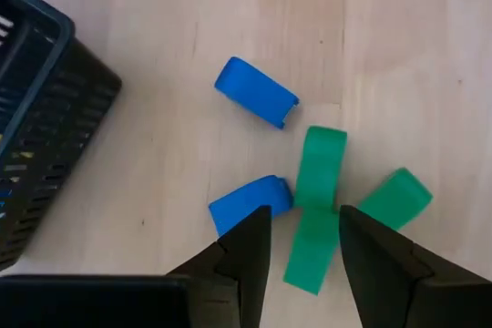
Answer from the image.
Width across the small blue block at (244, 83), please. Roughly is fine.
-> 2 centimeters
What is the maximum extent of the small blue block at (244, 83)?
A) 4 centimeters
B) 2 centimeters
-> A)
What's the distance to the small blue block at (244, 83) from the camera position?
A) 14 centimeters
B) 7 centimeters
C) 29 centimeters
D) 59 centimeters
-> A)
